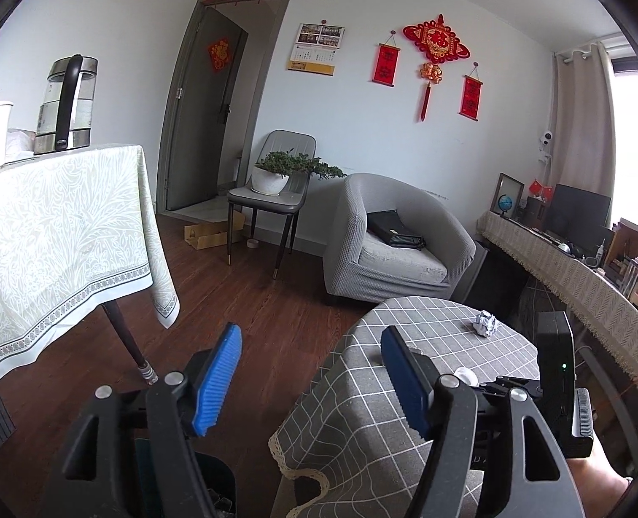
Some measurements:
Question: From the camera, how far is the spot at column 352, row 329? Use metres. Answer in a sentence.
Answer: The spot at column 352, row 329 appears at a camera distance of 0.41 meters.

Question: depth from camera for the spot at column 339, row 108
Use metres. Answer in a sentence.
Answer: The camera's distance to the spot at column 339, row 108 comes out to 1.50 meters.

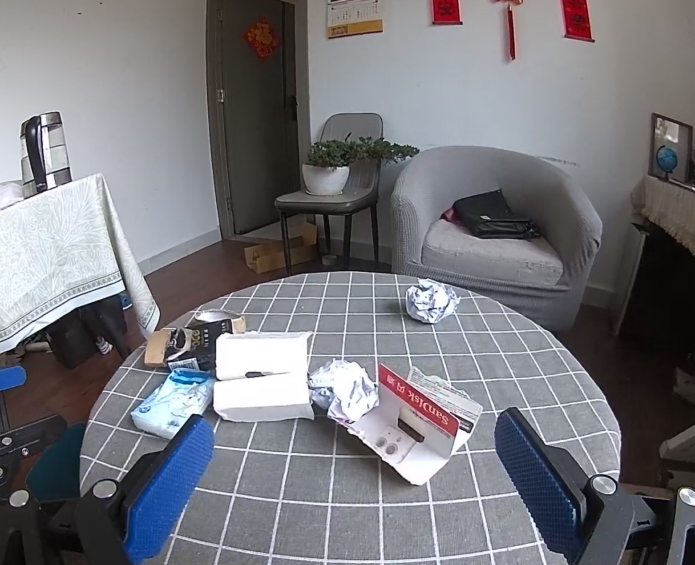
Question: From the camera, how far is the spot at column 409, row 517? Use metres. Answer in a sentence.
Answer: The spot at column 409, row 517 appears at a camera distance of 0.18 meters.

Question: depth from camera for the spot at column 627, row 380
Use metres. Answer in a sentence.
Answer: The camera's distance to the spot at column 627, row 380 comes out to 0.94 meters.

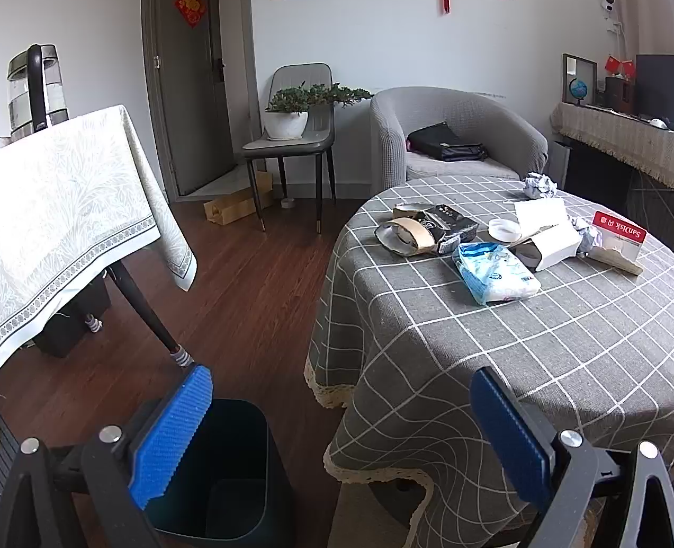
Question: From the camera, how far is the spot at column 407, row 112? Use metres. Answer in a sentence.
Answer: The spot at column 407, row 112 appears at a camera distance of 1.44 meters.

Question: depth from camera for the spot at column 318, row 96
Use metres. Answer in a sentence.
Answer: The camera's distance to the spot at column 318, row 96 comes out to 1.40 meters.

